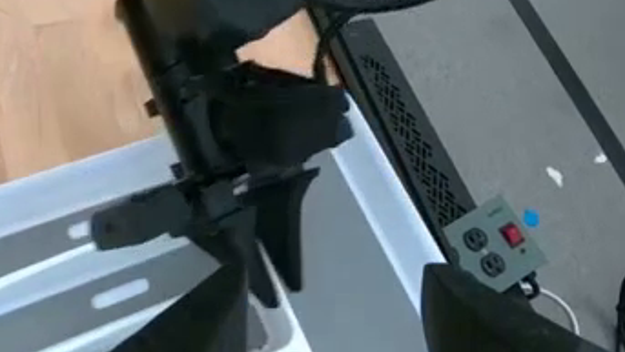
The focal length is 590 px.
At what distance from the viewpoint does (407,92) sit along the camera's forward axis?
3.059 ft

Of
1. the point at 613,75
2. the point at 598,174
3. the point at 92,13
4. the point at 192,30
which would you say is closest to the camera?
the point at 192,30

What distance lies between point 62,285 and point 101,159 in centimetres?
9.6

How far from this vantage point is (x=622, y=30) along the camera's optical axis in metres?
1.974

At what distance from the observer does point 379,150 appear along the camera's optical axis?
0.495m

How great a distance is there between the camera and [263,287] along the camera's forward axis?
0.359 m

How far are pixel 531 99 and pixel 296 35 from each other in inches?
53.18

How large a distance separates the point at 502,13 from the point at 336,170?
1565 millimetres

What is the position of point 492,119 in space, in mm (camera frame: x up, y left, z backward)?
(158, -503, -1694)

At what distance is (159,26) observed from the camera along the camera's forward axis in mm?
313

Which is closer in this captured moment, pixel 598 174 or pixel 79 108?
pixel 79 108

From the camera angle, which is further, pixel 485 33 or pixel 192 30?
pixel 485 33

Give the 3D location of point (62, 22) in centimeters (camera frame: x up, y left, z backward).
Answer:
(13.8, 22.5, -52.4)

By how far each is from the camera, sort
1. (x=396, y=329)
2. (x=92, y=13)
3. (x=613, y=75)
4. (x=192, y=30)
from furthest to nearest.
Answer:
1. (x=613, y=75)
2. (x=92, y=13)
3. (x=396, y=329)
4. (x=192, y=30)

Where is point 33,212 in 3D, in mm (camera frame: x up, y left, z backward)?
(-27, 204, -421)

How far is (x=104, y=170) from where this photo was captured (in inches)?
16.68

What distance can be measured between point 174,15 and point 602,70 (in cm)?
186.0

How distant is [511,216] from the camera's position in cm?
82.6

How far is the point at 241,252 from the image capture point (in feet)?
1.135

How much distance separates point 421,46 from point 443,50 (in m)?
0.068

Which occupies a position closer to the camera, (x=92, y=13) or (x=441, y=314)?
(x=441, y=314)

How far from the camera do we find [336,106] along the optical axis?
1.055 feet

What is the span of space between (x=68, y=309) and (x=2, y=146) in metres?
0.147
